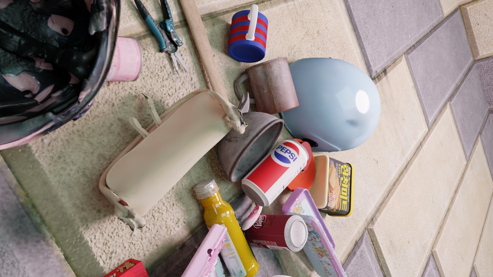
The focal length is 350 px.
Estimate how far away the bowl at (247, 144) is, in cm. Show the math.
Opposite edges: (280, 119), (229, 180)
True size ≈ 14.6 cm
Apparent size = √((280 − 229)² + (180 − 119)²) = 80 px
Depth = focal length × true size / apparent size = 350 × 14.6 / 80 = 63.9 cm
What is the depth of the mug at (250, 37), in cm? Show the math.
Opposite edges: (253, 4), (248, 62)
True size ≈ 11.6 cm
Apparent size = √((253 − 248)² + (62 − 4)²) = 58 px
Depth = focal length × true size / apparent size = 350 × 11.6 / 58 = 70.0 cm
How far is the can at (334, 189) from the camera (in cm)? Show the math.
Opposite edges: (331, 157), (331, 216)
True size ≈ 13.9 cm
Apparent size = 216 − 157 = 59 px
Depth = focal length × true size / apparent size = 350 × 13.9 / 59 = 82.5 cm
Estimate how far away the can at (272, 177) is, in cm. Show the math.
Opposite edges: (250, 199), (307, 142)
True size ≈ 15.5 cm
Apparent size = √((307 − 250)² + (199 − 142)²) = 81 px
Depth = focal length × true size / apparent size = 350 × 15.5 / 81 = 67.0 cm
